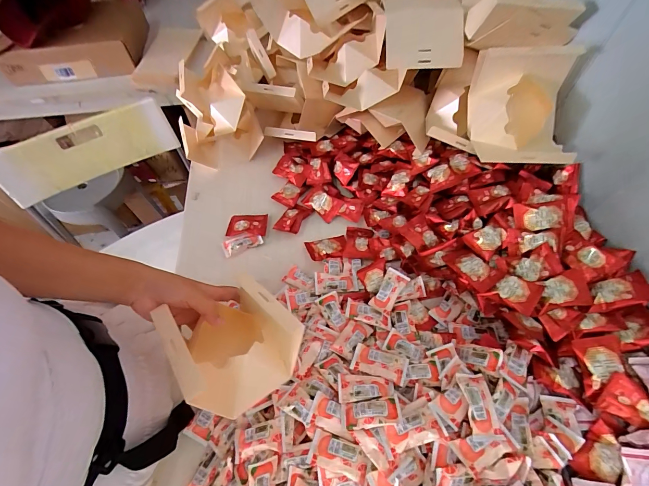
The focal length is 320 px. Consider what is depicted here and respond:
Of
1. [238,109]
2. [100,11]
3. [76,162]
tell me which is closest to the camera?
[238,109]

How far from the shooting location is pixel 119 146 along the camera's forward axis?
0.833m

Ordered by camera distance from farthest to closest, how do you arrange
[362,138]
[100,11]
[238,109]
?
[100,11] > [362,138] > [238,109]

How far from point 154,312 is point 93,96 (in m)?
0.846

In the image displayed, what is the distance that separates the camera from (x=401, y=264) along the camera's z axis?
57.3 centimetres

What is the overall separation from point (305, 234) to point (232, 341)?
27.2 centimetres

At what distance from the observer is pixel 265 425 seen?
417mm

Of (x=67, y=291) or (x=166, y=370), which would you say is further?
(x=166, y=370)

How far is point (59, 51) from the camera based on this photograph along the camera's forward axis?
0.827 meters

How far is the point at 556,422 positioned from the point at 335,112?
616 millimetres

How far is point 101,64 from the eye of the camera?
852 mm

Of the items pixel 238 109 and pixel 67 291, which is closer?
pixel 67 291

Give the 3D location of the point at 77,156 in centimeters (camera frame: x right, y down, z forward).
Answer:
(-62.5, -22.0, 80.3)

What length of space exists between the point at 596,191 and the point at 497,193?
13.7cm

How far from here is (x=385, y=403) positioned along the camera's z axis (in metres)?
0.401

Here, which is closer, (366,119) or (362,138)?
(366,119)

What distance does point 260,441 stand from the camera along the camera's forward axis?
40.7 cm

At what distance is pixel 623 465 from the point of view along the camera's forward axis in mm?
362

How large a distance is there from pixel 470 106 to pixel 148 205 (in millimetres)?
1244

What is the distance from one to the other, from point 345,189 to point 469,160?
239 mm

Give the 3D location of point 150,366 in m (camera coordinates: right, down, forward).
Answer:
(-0.215, 0.152, 0.391)

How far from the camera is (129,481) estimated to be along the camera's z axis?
332 millimetres

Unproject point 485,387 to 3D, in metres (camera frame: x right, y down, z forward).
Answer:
(0.202, 0.183, 0.399)
